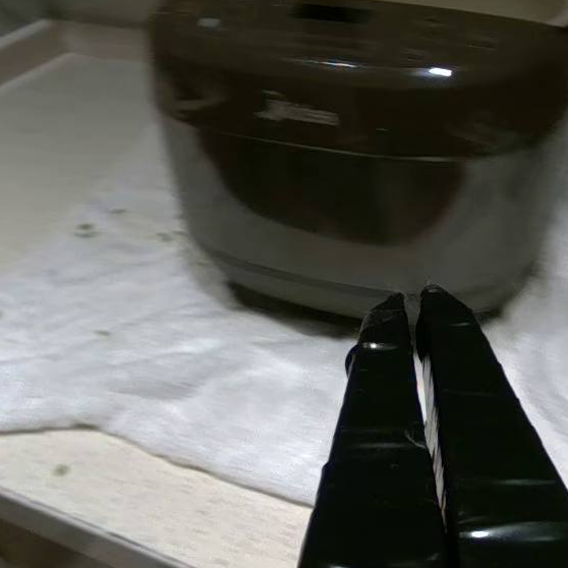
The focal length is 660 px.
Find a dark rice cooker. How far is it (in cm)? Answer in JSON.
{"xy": [368, 147], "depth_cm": 32.1}
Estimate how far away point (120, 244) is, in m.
0.535
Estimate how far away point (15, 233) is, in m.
0.559
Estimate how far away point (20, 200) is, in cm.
60.0
